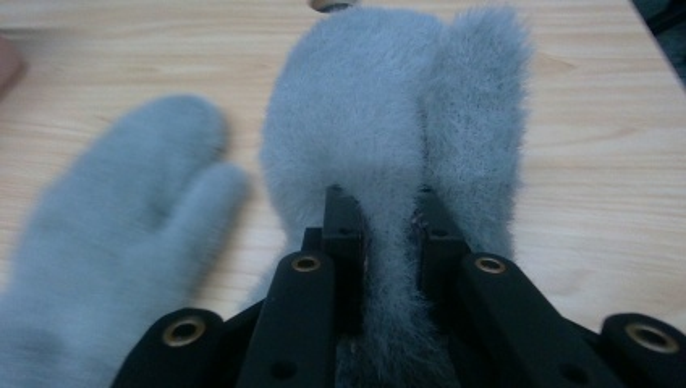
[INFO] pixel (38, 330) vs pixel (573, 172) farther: Pixel (573, 172)
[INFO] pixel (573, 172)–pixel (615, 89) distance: 3.4 inches
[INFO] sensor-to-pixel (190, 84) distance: 11.1 inches
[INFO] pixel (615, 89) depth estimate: 9.4 inches
